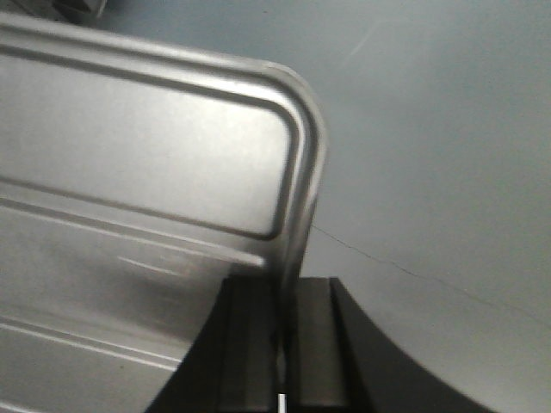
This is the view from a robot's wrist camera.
Is the tray at pixel (130, 147) more distant from the camera than 5 cm? Write 1 for yes and 0 for no.
1
Is point (245, 329) more distant from the camera than 20 cm? Write 1 for yes and 0 for no.
0
Is point (175, 53) more distant from the camera than 20 cm? Write 1 for yes and 0 for no.
0
